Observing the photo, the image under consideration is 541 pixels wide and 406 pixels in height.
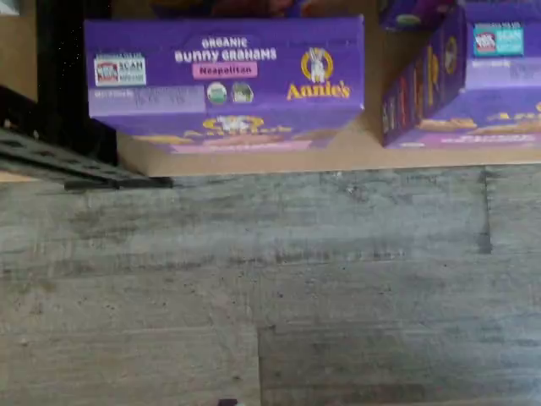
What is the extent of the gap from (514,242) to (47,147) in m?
0.443

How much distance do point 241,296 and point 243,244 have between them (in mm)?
53

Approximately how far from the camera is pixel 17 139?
0.240 metres

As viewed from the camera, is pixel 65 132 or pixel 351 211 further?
pixel 351 211

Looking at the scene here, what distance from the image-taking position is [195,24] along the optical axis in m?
0.250

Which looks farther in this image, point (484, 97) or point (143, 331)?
point (143, 331)

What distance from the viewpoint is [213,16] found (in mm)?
361

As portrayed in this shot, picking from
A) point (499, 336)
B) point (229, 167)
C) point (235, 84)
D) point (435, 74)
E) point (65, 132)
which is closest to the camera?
point (235, 84)

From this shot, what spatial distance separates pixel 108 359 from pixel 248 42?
1.272 ft

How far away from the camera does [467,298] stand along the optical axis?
1.694ft

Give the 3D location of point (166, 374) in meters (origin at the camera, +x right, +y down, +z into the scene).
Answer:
(-0.113, 0.163, 0.517)

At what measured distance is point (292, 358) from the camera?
20.31 inches

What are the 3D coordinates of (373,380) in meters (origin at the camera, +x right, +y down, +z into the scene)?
(0.096, 0.168, 0.514)

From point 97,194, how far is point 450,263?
1.201ft

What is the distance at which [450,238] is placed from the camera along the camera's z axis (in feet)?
1.703

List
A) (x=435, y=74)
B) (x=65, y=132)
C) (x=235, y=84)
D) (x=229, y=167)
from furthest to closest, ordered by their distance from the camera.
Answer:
(x=229, y=167) → (x=65, y=132) → (x=435, y=74) → (x=235, y=84)

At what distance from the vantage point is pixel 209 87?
250mm

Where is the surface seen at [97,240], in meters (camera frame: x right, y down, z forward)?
(-0.184, 0.029, 0.523)

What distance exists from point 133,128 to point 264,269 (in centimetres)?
26.4

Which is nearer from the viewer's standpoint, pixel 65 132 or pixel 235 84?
pixel 235 84

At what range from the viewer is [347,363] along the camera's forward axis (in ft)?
1.689

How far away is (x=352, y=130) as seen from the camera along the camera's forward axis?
1.492 feet

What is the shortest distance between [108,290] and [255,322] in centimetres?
15.3
